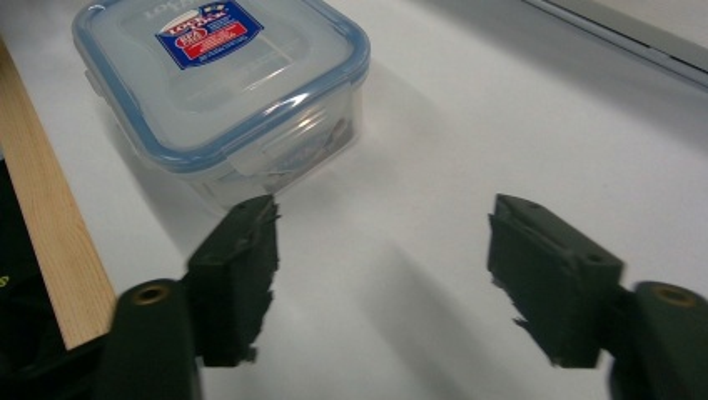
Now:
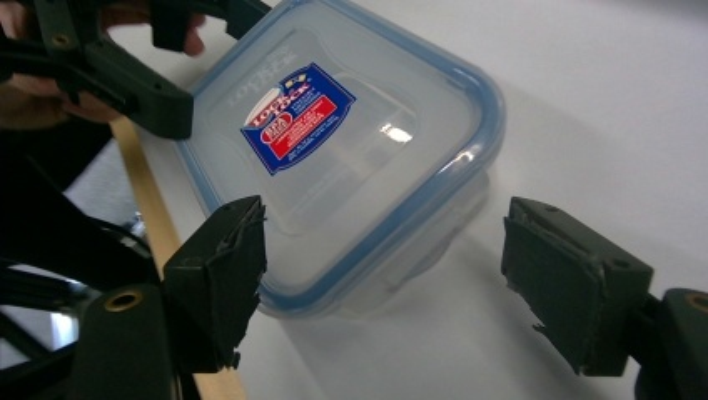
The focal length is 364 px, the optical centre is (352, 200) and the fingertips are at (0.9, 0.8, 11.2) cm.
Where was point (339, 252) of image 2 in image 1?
[230, 126]
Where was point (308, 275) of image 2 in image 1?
[199, 141]
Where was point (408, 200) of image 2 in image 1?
[292, 94]
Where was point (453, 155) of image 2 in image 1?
[329, 72]
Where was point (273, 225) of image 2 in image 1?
[174, 103]
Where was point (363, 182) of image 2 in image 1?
[259, 82]
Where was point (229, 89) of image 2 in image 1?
[147, 4]
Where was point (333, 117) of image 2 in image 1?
[243, 37]
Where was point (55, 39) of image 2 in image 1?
out of view
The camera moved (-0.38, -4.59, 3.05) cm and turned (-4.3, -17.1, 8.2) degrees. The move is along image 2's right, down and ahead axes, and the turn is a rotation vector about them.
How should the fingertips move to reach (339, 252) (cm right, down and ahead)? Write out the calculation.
Match in image 1: (230, 126)
Lens distortion: small
Without the rotation = (230, 126) rotated by (4.3, 17.1, -8.2) degrees = (331, 112)
Disparity in y = 112 - 252 = -140 px
Pixels from centre = 112 - 200 = -88 px
Depth = (focal length · move down - pixels from centre · move ahead) / disparity = (364 · (-4.59) - (-88) · 3.05) / (-140) = (-1670.76 - (-268.4)) / (-140) = -1402.36 / (-140) = 10.0 cm
Right of the camera = (x - centre x) · depth / focal length = (339 - 352) · 10.0 / 364 = -0.4 cm
Down from the camera = (y - centre y) · depth / focal length = (252 - 200) · 10.0 / 364 = 1.4 cm
Offset = (right, down, depth) - fingertips = (-0.4, 1.4, 10.0) - (0.9, 0.8, 11.2) = (-1.3, 0.6, -1.2) cm
Would closing now pinch that exact spot? yes
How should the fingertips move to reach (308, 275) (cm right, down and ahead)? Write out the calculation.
Match in image 1: (199, 141)
Lens distortion: small
Without the rotation = (199, 141) rotated by (4.3, 17.1, -8.2) degrees = (306, 132)
Disparity in y = 132 - 275 = -143 px
Pixels from centre = 132 - 200 = -68 px
Depth = (focal length · move down - pixels from centre · move ahead) / disparity = (364 · (-4.59) - (-68) · 3.05) / (-143) = (-1670.76 - (-207.4)) / (-143) = -1463.36 / (-143) = 10.2 cm
Right of the camera = (x - centre x) · depth / focal length = (308 - 352) · 10.2 / 364 = -1.2 cm
Down from the camera = (y - centre y) · depth / focal length = (275 - 200) · 10.2 / 364 = 2.1 cm
Offset = (right, down, depth) - fingertips = (-1.2, 2.1, 10.2) - (0.9, 0.8, 11.2) = (-2.1, 1.3, -1.0) cm
Would closing now pinch that exact spot? maybe
